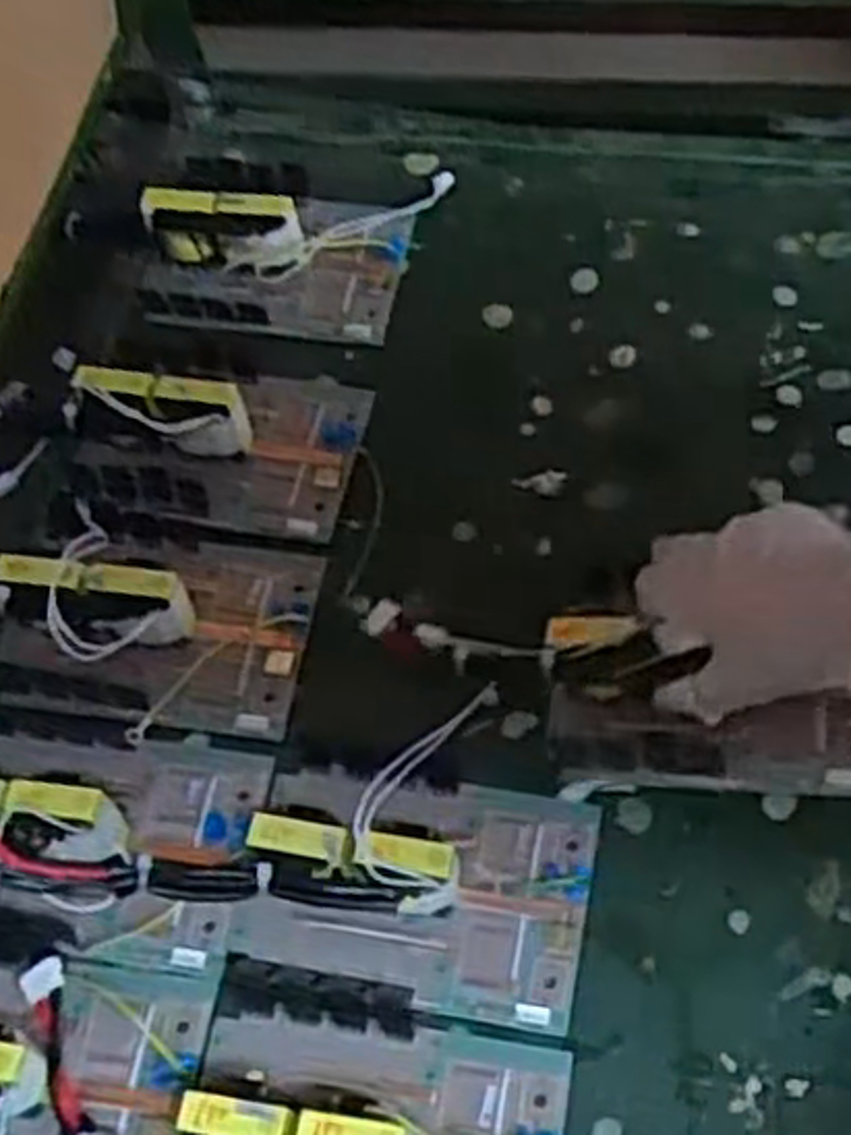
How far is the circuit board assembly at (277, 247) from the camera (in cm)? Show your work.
Opposite edges: (137, 205), (455, 187)
True span: about 20.2 cm
Apparent span = sqrt((455 - 137)^2 + (205 - 187)^2) = 319 px
Focal length: about 1320 px
Depth = focal length * true span / apparent span = 1320 * 20.2 / 319 = 83.6 cm
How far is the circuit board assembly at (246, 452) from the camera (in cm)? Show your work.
Opposite edges: (70, 382), (374, 401)
True span: about 17.5 cm
Apparent span = sqrt((374 - 70)^2 + (401 - 382)^2) = 305 px
Depth = focal length * true span / apparent span = 1320 * 17.5 / 305 = 75.7 cm
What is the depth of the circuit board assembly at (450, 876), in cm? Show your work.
Opposite edges: (250, 818), (592, 879)
True span: about 16.3 cm
Apparent span = sqrt((592 - 250)^2 + (879 - 818)^2) = 347 px
Depth = focal length * true span / apparent span = 1320 * 16.3 / 347 = 62.0 cm
